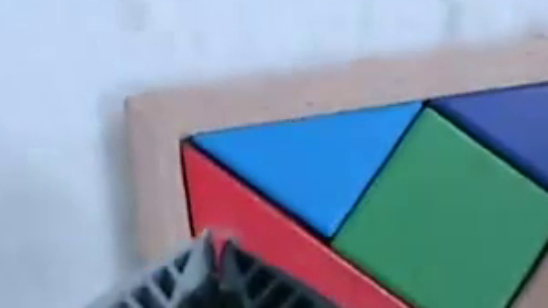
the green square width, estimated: 3 cm
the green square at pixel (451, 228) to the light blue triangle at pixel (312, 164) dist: 3 cm
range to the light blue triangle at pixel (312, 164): 16 cm
